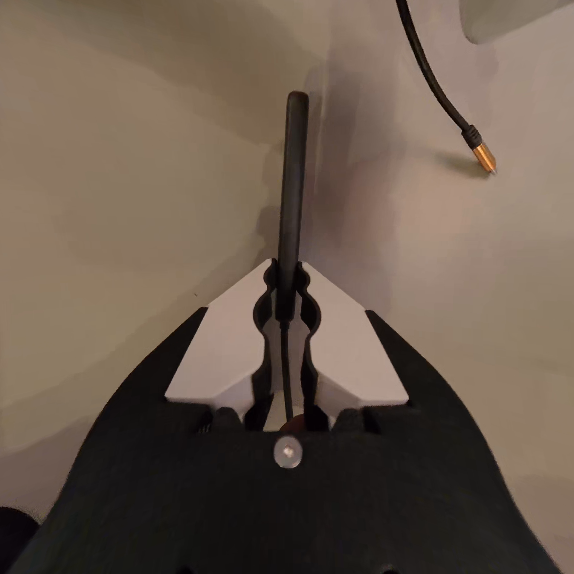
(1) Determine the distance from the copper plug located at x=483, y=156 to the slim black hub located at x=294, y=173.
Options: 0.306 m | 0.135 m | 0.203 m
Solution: 0.135 m
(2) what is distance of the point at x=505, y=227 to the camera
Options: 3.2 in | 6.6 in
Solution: 6.6 in
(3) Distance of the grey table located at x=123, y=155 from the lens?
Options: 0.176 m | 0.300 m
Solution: 0.176 m
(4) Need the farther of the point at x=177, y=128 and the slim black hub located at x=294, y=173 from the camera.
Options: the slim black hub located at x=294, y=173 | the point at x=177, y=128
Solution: the point at x=177, y=128
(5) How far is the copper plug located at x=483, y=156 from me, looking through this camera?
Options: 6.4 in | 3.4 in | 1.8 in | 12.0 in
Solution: 6.4 in
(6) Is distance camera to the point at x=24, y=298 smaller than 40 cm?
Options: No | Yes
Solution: Yes
